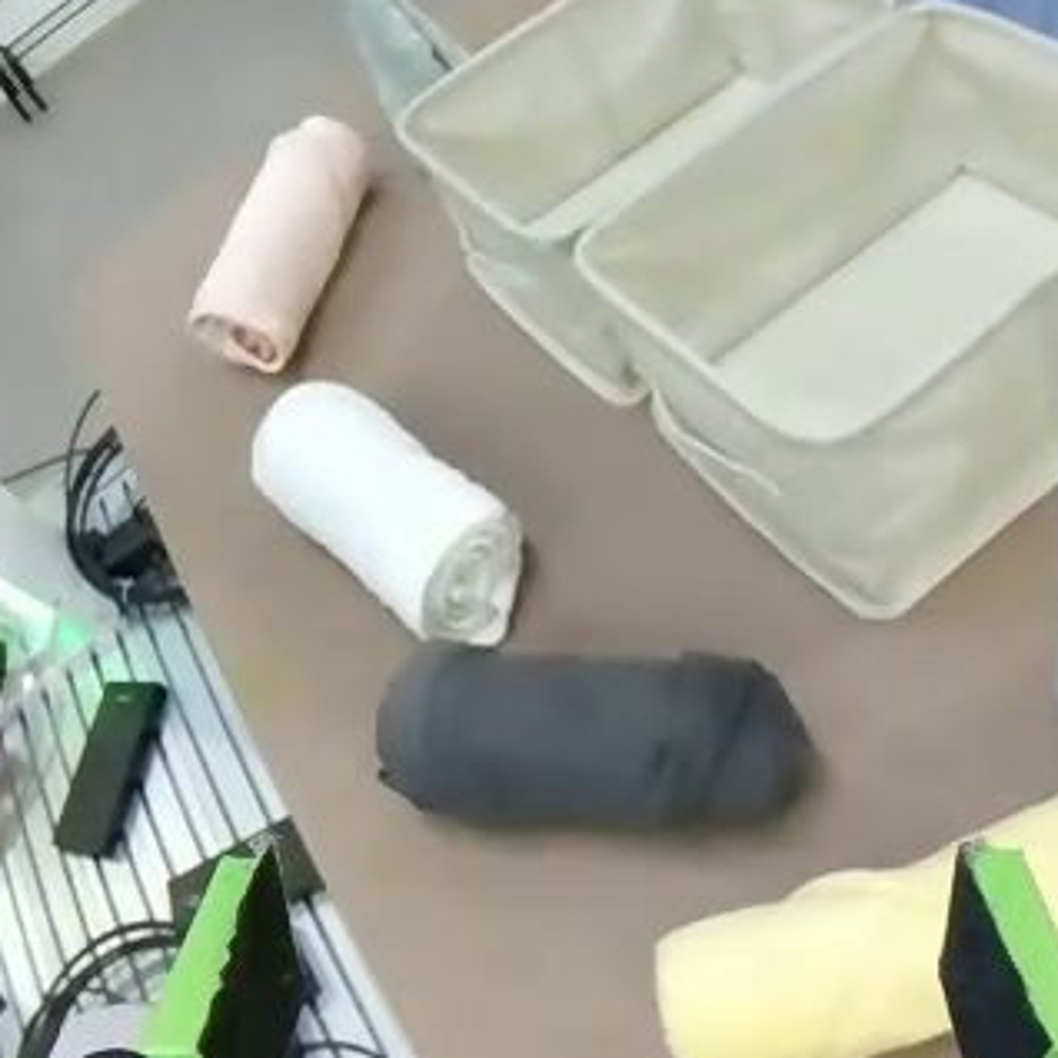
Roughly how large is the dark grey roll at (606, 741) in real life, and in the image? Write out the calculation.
Actual span ≈ 20.7 cm
Edge pixels: (381, 731), (809, 751)
Span in the image = √((809 - 381)² + (751 - 731)²) = 428 px
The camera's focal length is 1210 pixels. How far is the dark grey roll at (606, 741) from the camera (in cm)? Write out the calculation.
Distance = focal length × actual span / span in the image = 1210 × 20.7 / 428 = 58.5 cm
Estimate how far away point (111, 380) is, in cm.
96.2
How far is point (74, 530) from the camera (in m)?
1.040
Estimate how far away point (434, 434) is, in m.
0.784
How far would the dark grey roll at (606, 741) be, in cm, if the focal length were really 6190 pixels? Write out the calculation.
Distance = focal length × actual span / span in the image = 6190 × 20.7 / 428 = 299.4 cm
